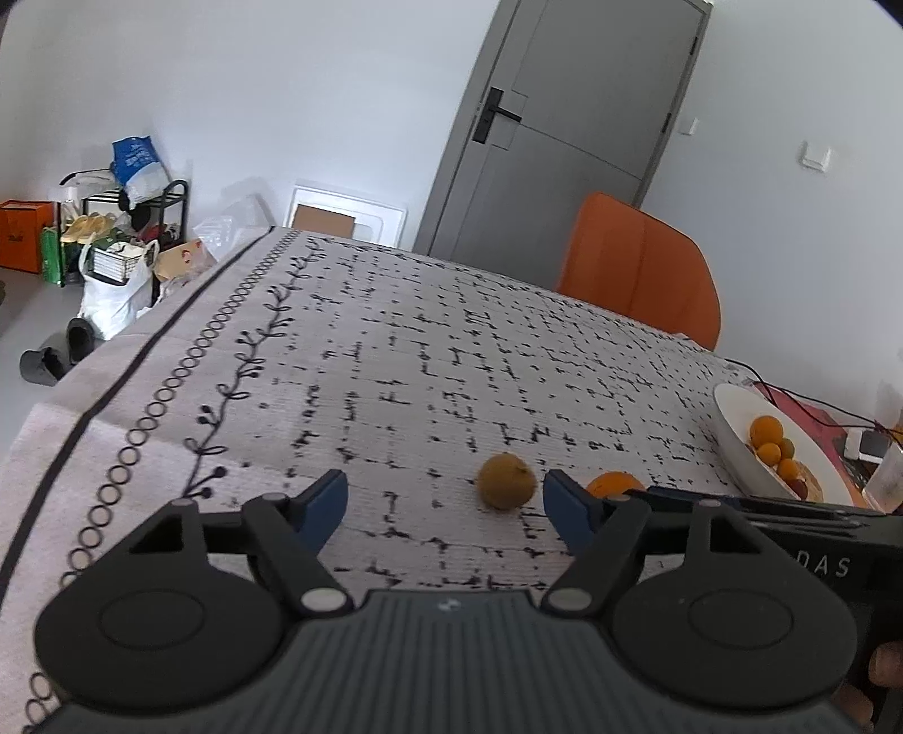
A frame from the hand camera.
Operator: Reading the objects left to right like words in a sentence, does the small brownish-yellow fruit located at (506, 483) come before or after the smaller brownish-orange fruit located at (766, 429)?
Robot: before
Operator: If this picture were projected onto a screen, which side would the plate located at (738, 406) be on for the audience in front: left or right?
Robot: right
Operator: Suppose a laser rangefinder on the camera measures both. Which reflection returns later, the small brownish-yellow fruit located at (506, 483) or the smaller brownish-orange fruit located at (766, 429)?
Robot: the smaller brownish-orange fruit
Operator: Imagine walking toward the camera from a point far beyond both objects along its line of sight. Which would you reach first, the smaller brownish-orange fruit located at (766, 429) or the small brownish-yellow fruit located at (506, 483)?
Robot: the smaller brownish-orange fruit
